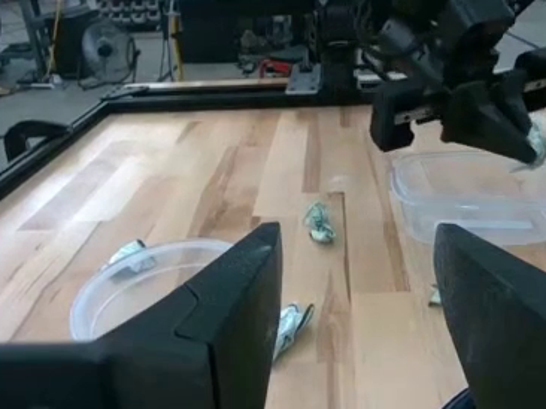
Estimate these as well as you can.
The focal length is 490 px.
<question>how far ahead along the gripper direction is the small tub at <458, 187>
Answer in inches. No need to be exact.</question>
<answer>Estimated 13 inches.</answer>
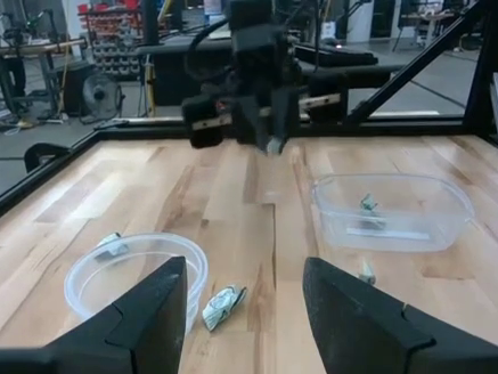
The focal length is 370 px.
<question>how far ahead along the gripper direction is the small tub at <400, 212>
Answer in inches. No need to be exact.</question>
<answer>Estimated 11 inches.</answer>
